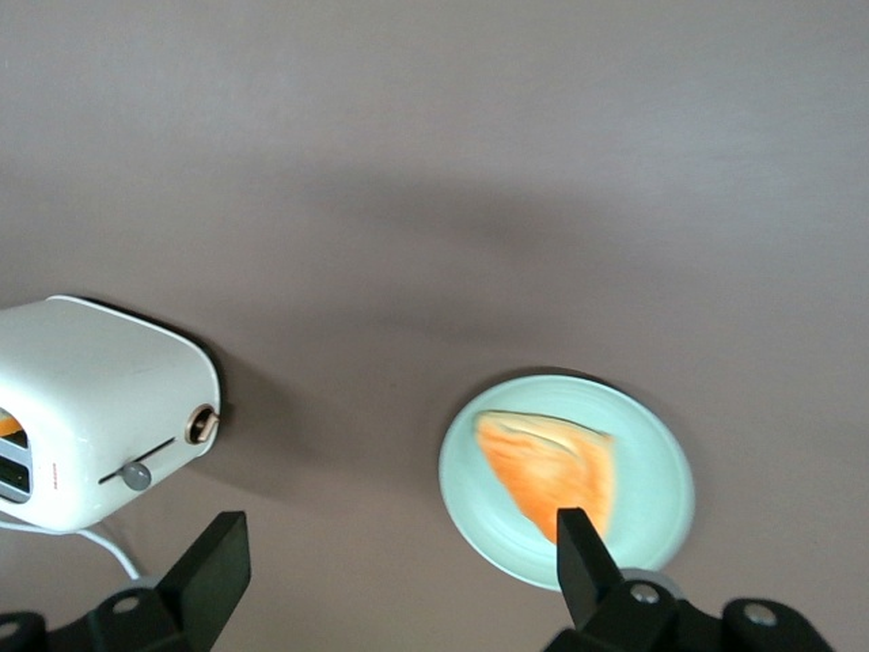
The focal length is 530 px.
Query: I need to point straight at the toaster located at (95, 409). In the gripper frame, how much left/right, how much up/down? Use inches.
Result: 10.0 inches left; 1.6 inches down
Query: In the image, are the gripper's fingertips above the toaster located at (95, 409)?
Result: no
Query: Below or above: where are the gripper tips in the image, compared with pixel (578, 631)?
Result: above
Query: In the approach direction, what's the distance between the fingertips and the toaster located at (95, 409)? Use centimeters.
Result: 23.5 centimeters
